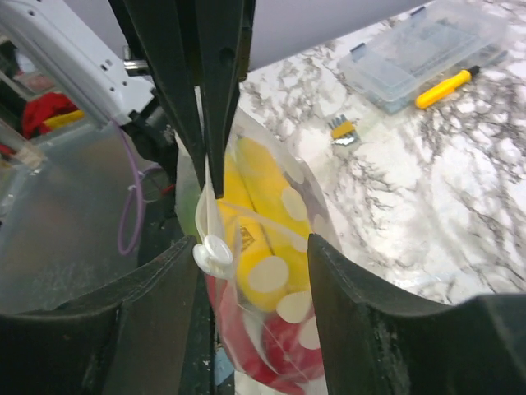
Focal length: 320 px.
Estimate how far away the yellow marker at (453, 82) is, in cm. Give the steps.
Physical span: about 10.7 cm
Edge pixels: (416, 106), (479, 67)
Span in the image = sqrt((479 - 416)^2 + (106 - 67)^2) = 74 px
Distance from the camera = focal length * physical span / span in the image = 320 * 10.7 / 74 = 46.3 cm
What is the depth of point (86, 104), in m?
0.716
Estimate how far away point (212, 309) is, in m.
0.411
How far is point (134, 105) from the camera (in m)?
0.434
